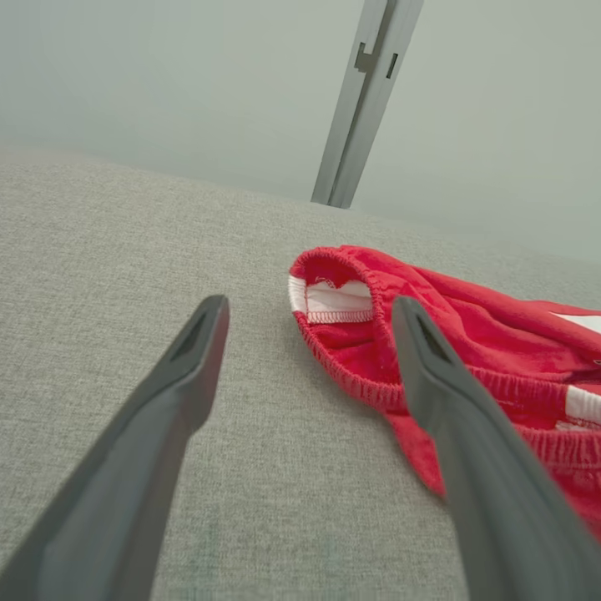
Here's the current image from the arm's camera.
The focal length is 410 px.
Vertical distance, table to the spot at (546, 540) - 127 millimetres.
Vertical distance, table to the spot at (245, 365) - 0 millimetres.
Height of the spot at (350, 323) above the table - 19 millimetres.
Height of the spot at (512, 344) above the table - 28 millimetres.
